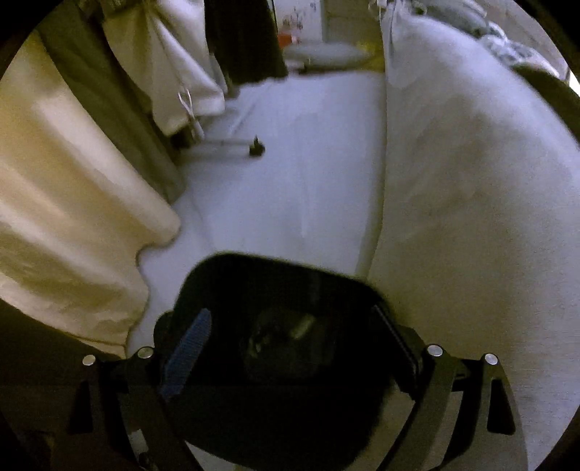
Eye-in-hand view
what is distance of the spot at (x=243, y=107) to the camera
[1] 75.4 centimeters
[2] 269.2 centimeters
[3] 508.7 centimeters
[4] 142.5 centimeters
[1] 75.4 centimeters
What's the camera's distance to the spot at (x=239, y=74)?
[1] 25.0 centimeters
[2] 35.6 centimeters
[2] 35.6 centimeters
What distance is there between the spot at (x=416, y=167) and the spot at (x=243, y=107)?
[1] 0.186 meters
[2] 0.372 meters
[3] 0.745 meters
[3] 0.745 meters
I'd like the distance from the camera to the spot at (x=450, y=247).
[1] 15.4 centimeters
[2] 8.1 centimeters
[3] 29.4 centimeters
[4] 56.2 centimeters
[1] 15.4 centimeters
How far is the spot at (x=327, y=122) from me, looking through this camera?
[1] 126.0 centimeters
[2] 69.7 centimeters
[2] 69.7 centimeters
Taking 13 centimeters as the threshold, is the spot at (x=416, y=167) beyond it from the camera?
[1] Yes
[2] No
[1] Yes
